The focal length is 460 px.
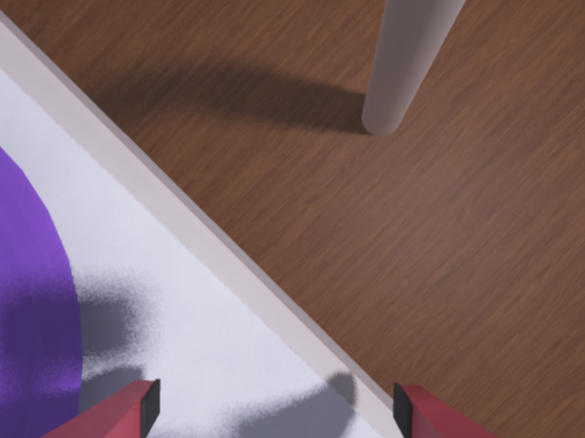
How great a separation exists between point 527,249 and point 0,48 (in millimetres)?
1072

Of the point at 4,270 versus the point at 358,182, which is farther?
the point at 358,182

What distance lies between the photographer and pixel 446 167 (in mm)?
1058

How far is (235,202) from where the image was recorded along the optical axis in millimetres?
1099

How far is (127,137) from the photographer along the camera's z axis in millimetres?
206

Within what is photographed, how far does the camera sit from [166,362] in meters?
0.174

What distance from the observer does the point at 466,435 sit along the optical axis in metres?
0.101

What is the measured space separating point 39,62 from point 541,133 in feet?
3.582

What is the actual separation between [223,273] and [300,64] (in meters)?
1.008

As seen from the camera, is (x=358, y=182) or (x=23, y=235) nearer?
(x=23, y=235)

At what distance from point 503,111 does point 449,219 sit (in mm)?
277

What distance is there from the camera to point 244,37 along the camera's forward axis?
112.0cm

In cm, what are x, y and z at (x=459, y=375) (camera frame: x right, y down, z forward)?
(37.5, 35.2, 103.0)

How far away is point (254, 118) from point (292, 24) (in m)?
0.248

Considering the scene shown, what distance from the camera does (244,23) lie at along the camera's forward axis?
112.2cm

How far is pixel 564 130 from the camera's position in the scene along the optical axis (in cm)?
103.9

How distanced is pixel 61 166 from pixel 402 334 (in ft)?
3.190

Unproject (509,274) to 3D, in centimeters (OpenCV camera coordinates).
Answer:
(48.7, 12.5, 103.2)

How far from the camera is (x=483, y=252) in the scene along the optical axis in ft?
3.412

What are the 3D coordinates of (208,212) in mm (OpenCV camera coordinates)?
(-203, -16, 1104)
